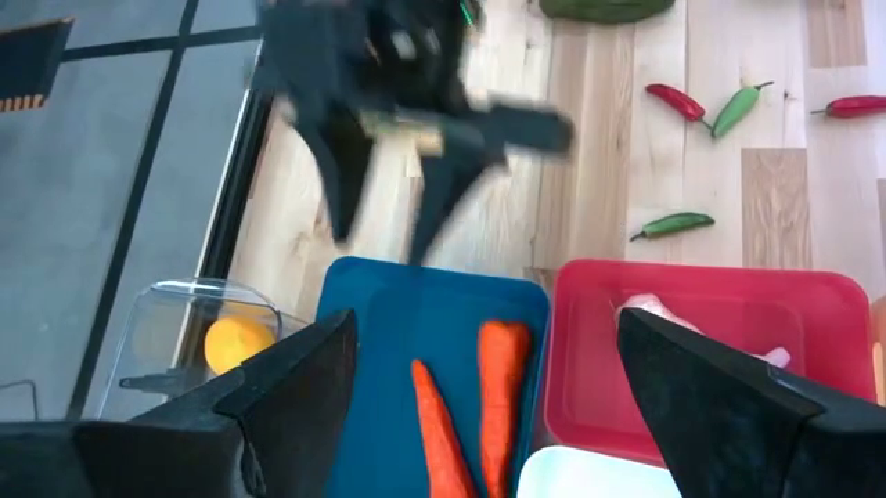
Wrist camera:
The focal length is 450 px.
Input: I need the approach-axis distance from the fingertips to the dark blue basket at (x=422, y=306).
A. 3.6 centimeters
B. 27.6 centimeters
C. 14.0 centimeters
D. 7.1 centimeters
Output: B
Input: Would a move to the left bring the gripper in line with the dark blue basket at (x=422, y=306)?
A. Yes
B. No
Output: A
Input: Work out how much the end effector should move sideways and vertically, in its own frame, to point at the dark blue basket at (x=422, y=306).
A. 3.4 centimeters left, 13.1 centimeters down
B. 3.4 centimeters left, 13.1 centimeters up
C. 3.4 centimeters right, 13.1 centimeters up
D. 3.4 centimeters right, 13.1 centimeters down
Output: A
